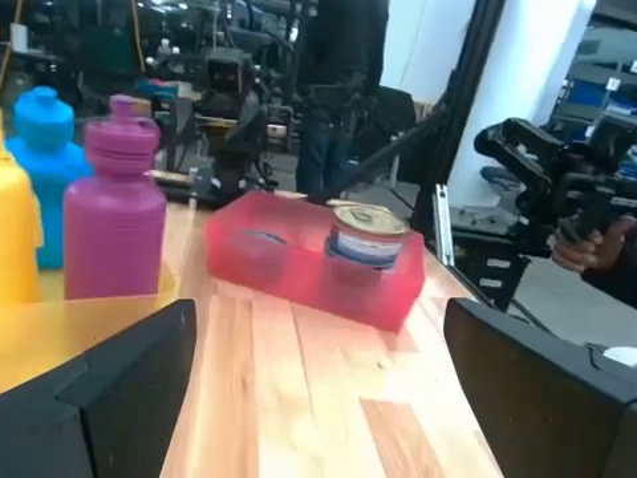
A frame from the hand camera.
(1) Which is closer: the surface at (616, 311), the surface at (535, 142)?
Solution: The surface at (535, 142).
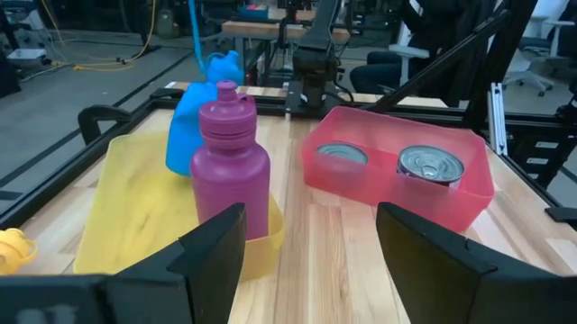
(2) Which is closer: the surface at (500, 47), the surface at (122, 106)?
Solution: The surface at (500, 47).
